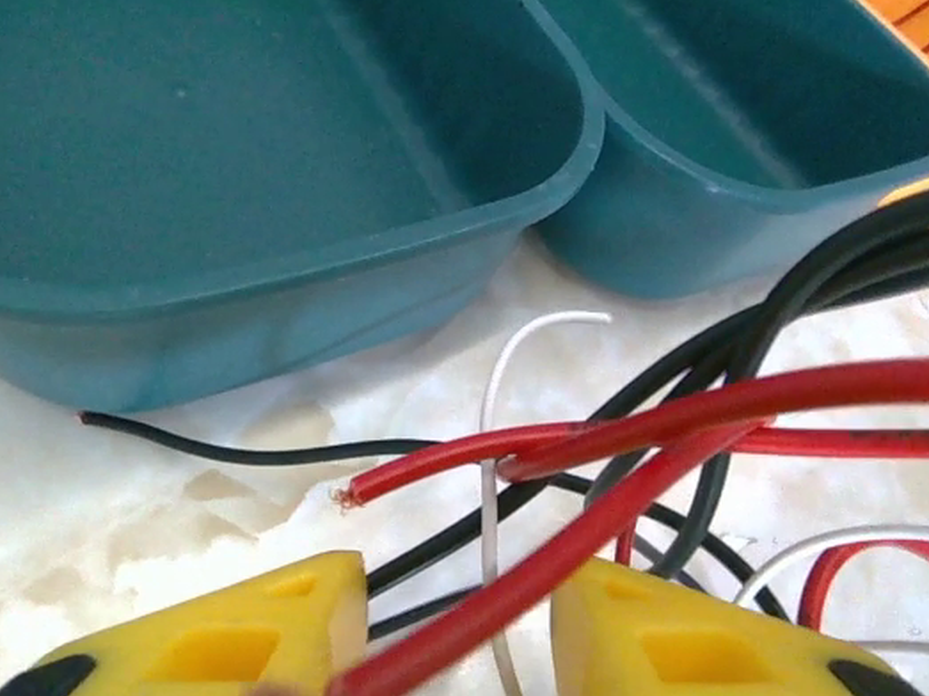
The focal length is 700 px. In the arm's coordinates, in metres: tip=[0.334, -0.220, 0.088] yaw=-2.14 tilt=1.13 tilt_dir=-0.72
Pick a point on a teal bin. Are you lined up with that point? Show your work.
Teal bin: at (222, 144)
Where the gripper would land if lowered vertically: (354, 689)
Error right in the image ≈ -0.057 m
Error up in the image ≈ 0.149 m
Image right, in the arm's axes = (cos(yaw), sin(yaw)) = (cos(-2.14), sin(-2.14)) = (-0.539, -0.842)
Image up, in the arm's axes = (-sin(yaw), cos(yaw)) = (0.842, -0.539)
Move = error right · image right + error up · image up = -0.057 · (-0.539, -0.842) + 0.149 · (0.842, -0.539) = (0.156, -0.032) m
New position = tip + move = (0.334, -0.220) + (0.156, -0.032) = (0.490, -0.252) m
Length of the move = √(0.156² + (-0.032)²) = 0.159 m
Lined up (within 0.02 m)? 0.159 ≥ 0.02, so no
